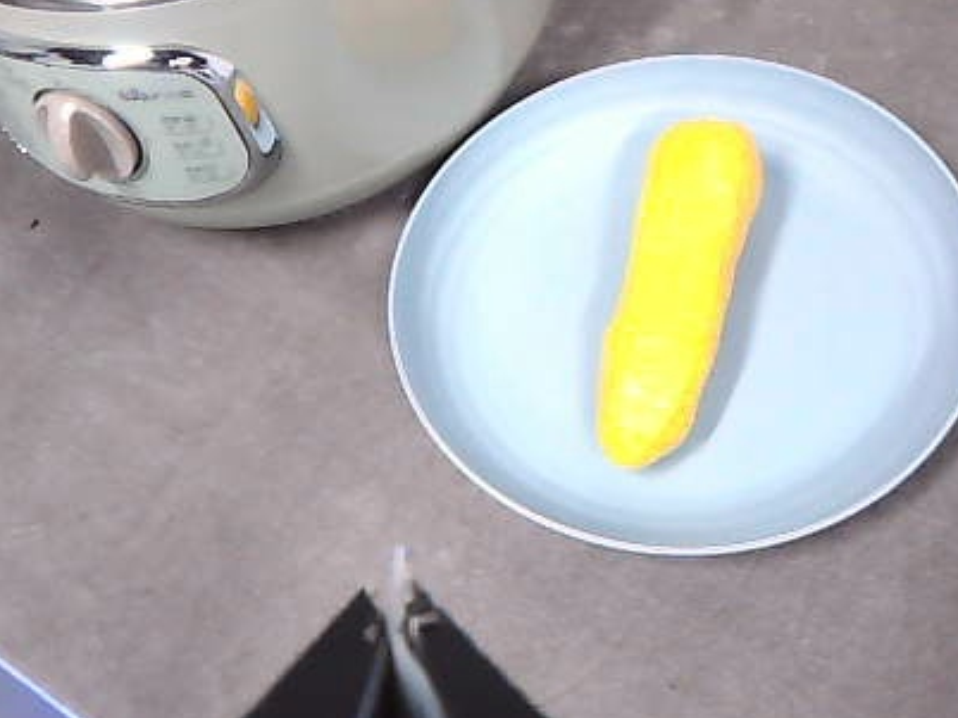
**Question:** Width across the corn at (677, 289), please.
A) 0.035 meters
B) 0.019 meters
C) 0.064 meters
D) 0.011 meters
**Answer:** A) 0.035 meters

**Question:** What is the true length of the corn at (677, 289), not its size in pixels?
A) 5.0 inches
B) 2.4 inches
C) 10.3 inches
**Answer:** A) 5.0 inches

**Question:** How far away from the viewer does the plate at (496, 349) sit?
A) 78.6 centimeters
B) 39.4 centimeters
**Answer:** B) 39.4 centimeters

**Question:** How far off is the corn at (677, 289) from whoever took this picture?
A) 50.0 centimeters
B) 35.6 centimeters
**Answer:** B) 35.6 centimeters

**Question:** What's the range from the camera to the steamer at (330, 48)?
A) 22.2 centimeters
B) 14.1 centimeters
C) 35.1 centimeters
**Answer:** C) 35.1 centimeters

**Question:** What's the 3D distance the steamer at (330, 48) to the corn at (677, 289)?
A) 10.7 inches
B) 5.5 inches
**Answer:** B) 5.5 inches

